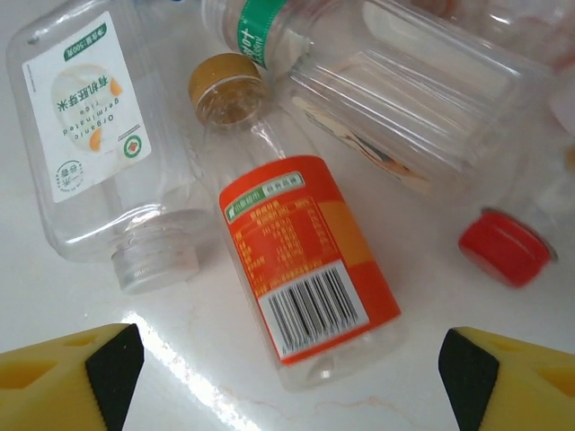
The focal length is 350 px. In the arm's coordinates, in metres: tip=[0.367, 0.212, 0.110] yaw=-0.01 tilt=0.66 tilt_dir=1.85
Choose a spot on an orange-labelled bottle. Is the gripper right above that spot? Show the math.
Orange-labelled bottle: at (306, 260)
Spot straight below the gripper: (310, 324)
Gap right in the picture ≈ -0.001 m
Gap up in the picture ≈ 0.023 m
Picture right, in the arm's axes = (cos(yaw), sin(yaw)) = (cos(-0.01), sin(-0.01)) = (1.000, -0.010)
Picture up, in the arm's axes = (-sin(yaw), cos(yaw)) = (0.010, 1.000)
Move = gap right · picture right + gap up · picture up = -0.001 · (1.000, -0.010) + 0.023 · (0.010, 1.000) = (-0.001, 0.023) m
New position = tip + move = (0.367, 0.212) + (-0.001, 0.023) = (0.366, 0.235) m
Length of the move = √((-0.001)² + 0.023²) = 0.023 m
Lined up (within 0.02 m)? 0.023 ≥ 0.02, so no
